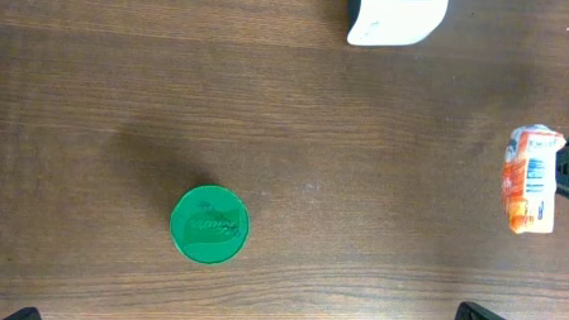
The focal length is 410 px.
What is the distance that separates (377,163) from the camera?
1.513ft

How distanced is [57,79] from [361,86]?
31.7cm

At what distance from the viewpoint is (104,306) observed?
1.260 feet

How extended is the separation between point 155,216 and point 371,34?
0.958 ft

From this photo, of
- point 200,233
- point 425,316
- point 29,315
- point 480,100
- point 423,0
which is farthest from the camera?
point 480,100

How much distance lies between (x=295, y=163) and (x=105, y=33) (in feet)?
0.773

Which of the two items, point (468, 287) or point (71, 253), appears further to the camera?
point (468, 287)

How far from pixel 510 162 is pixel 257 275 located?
0.251 m

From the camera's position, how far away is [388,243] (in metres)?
0.456

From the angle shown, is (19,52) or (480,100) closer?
(19,52)

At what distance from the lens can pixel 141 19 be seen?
41.9 cm

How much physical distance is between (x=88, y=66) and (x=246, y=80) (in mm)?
160

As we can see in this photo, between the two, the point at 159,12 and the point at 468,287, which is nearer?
the point at 159,12

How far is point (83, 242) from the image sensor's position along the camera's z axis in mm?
385

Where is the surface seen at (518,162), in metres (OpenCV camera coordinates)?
(0.181, 0.002, 0.333)

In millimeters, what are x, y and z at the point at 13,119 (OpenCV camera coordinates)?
(-264, -40, 382)

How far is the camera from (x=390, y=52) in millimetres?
477

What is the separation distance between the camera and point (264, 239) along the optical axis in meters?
0.426

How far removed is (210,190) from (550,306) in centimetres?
42.9

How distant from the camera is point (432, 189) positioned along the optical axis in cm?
47.3

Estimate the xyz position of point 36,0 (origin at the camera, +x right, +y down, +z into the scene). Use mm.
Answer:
(-247, -159, 397)

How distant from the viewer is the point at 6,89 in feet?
1.256

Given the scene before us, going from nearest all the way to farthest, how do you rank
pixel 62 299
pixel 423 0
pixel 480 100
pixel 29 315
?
pixel 29 315 < pixel 62 299 < pixel 423 0 < pixel 480 100
